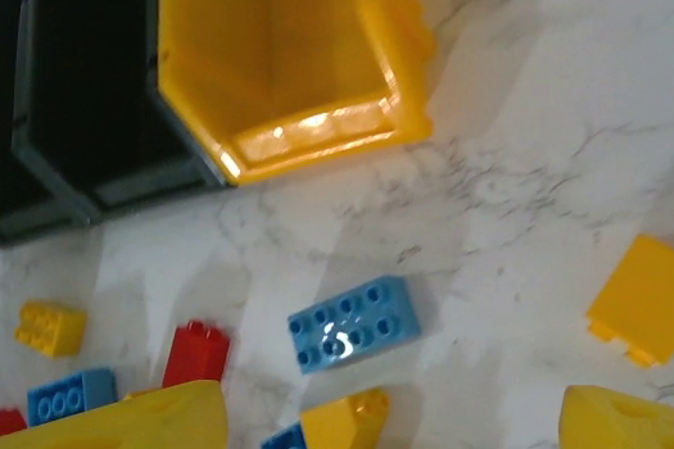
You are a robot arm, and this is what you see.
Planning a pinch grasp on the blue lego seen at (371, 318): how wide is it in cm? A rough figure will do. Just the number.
3
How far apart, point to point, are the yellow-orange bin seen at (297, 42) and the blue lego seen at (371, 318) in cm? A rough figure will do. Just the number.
18
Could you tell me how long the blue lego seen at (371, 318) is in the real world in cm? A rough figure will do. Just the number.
6
